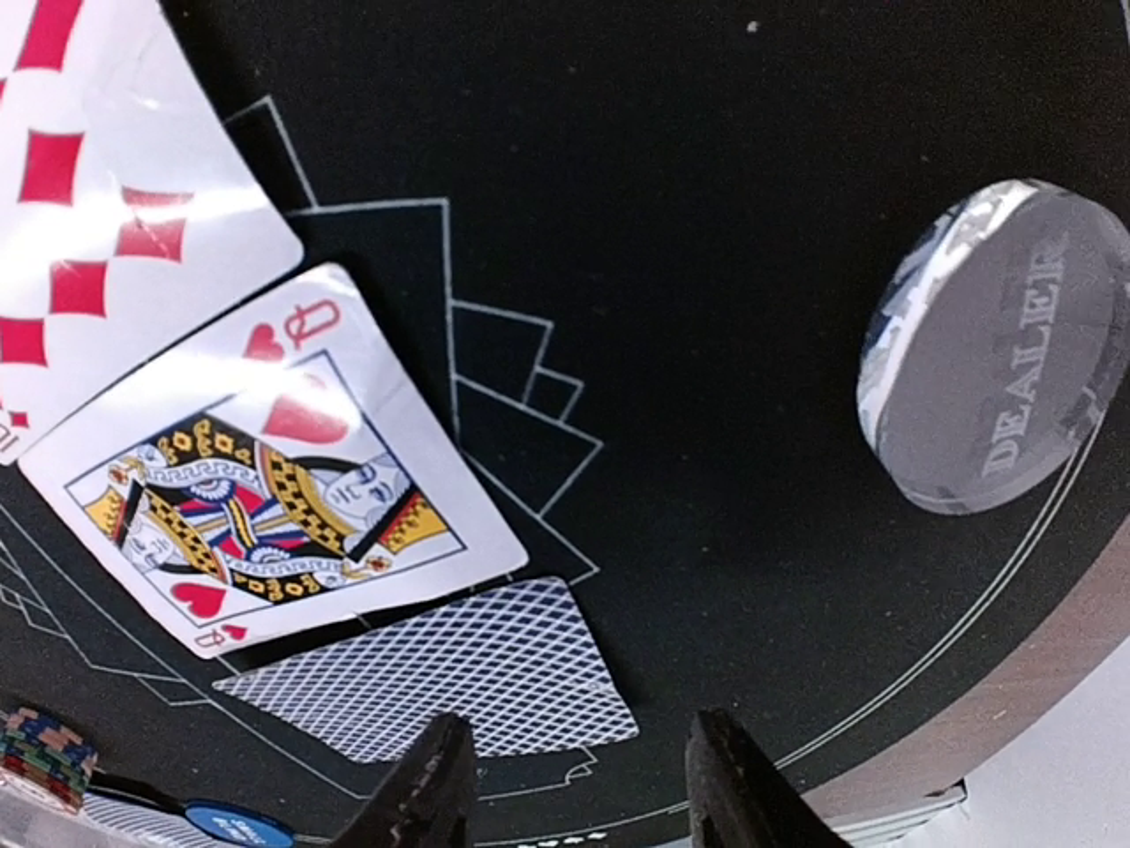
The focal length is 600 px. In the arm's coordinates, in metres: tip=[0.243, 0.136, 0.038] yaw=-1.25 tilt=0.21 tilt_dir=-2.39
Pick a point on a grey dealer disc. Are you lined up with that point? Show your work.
Grey dealer disc: pixel (994, 352)
Where the gripper would land: (569, 628)
Error right in the image ≈ 0.069 m
Error up in the image ≈ 0.060 m
Image right, in the arm's axes = (cos(yaw), sin(yaw)) = (cos(-1.25), sin(-1.25)) = (0.315, -0.949)
Image up, in the arm's axes = (-sin(yaw), cos(yaw)) = (0.949, 0.315)
Move = error right × image right + error up × image up = 0.069 × (0.315, -0.949) + 0.060 × (0.949, 0.315) = (0.079, -0.047) m
Goal = tip + move = (0.243, 0.136) + (0.079, -0.047) = (0.322, 0.089) m
Length of the move = √(0.079² + (-0.047)²) = 0.092 m
Lined up (within 0.02 m)? 0.092 ≥ 0.02, so no
